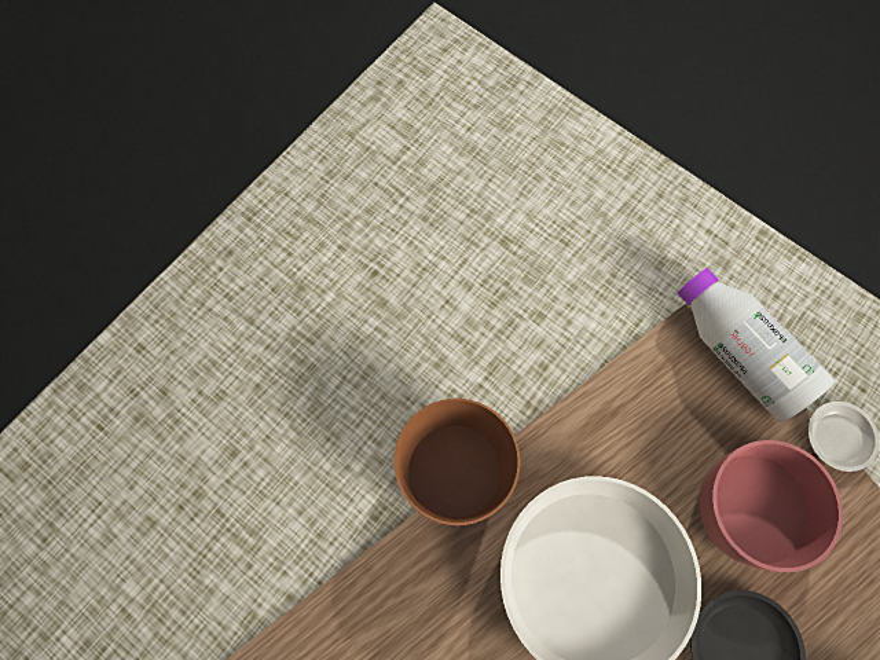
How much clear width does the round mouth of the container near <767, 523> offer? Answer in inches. ~3.3 in
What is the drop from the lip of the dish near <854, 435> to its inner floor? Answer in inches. ~0.3 in
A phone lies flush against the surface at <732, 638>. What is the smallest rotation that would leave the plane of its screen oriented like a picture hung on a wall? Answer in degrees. ~90 degrees
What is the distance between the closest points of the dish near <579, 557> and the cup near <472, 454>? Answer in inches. ~0.6 in
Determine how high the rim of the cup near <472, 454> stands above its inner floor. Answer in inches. ~2.2 in
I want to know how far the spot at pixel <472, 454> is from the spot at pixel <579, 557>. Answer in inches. ~4.2 in
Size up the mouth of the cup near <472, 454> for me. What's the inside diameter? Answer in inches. ~3.2 in
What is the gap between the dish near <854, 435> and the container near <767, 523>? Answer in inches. ~0.8 in
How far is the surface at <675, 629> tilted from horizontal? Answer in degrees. ~72 degrees
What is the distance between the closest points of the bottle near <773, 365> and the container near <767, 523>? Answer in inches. ~0.7 in
